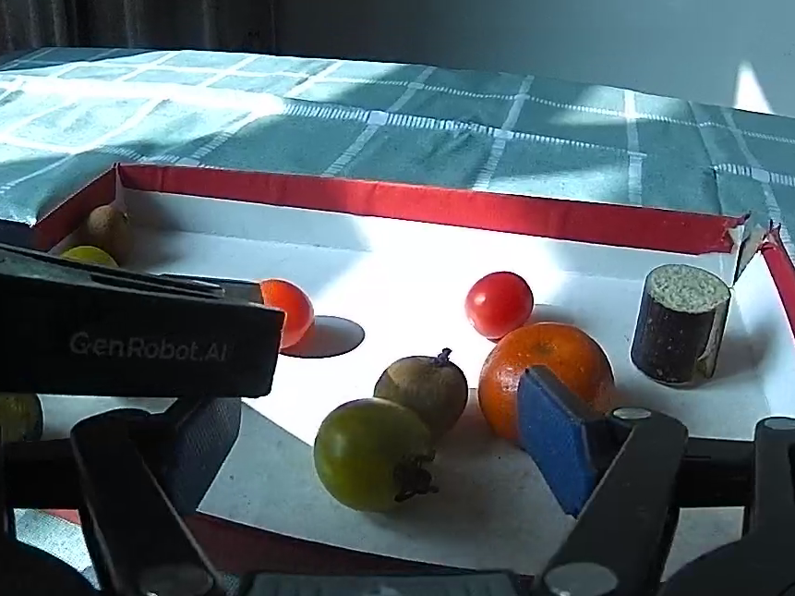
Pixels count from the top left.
1. Which sits closer to the frame's right border: the orange at (512, 346) or the green fruit at (374, 451)?
a. the orange
b. the green fruit
a
2. From the camera's view, does putting your hand on the right side of the green fruit at (374, 451) and pushing move the green fruit at (374, 451) toward the orange at (512, 346)?
a. yes
b. no
b
3. If the photo is trimmed a little at a time from the bottom, which of the green fruit at (374, 451) or the orange at (512, 346) gets cut off first?
a. the orange
b. the green fruit
b
